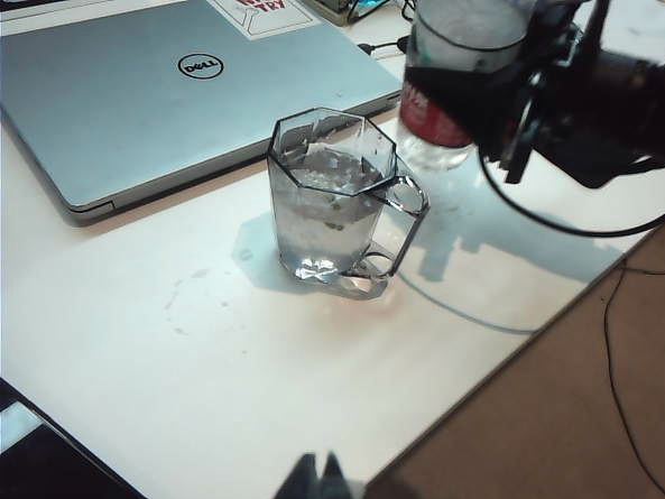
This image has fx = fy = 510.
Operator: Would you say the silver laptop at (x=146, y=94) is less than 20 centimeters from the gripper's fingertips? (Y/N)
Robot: N
